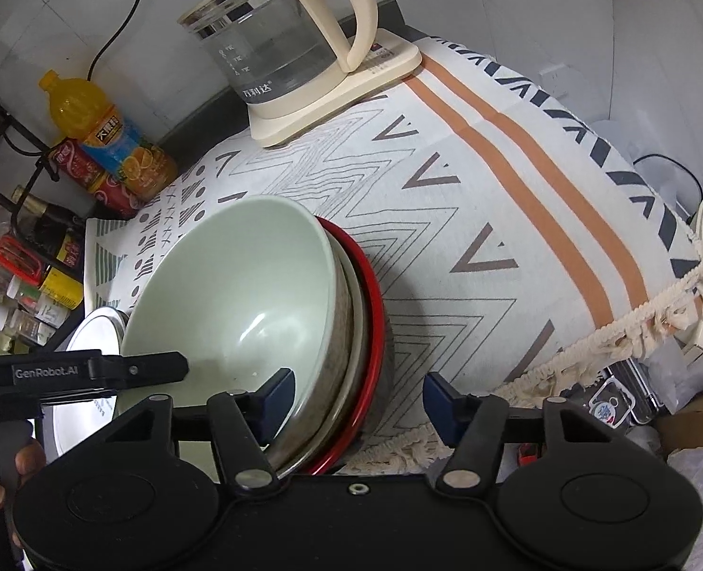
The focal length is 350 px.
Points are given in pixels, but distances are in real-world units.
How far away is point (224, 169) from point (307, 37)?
0.642 feet

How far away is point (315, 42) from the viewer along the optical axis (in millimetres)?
308

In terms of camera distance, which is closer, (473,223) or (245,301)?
(245,301)

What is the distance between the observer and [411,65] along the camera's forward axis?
0.339 metres

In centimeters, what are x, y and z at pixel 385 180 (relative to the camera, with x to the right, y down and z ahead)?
(2.9, -9.0, 29.2)

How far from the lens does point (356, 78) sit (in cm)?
35.2

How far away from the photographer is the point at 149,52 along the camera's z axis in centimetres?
37.3

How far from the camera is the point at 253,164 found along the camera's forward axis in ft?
1.285

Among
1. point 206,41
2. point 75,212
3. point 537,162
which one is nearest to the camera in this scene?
point 537,162

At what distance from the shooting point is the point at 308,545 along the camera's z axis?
41 mm

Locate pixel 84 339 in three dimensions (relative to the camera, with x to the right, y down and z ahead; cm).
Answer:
(-32.4, 6.3, 33.2)

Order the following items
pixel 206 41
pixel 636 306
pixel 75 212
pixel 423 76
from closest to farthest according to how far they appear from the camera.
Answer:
pixel 636 306 → pixel 206 41 → pixel 423 76 → pixel 75 212

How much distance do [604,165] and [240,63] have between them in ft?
1.171

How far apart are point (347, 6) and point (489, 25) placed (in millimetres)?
281

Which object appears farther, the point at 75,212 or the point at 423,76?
the point at 75,212

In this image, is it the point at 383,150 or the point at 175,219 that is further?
the point at 175,219

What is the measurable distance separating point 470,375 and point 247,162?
1.134 ft

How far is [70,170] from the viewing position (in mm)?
400

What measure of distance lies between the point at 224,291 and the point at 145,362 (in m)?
0.061

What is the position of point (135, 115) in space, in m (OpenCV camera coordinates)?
(-0.351, -0.276, 0.444)

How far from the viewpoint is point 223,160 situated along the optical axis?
0.423 meters

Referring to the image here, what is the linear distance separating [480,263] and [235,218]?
0.160 metres

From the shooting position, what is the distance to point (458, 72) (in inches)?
12.85
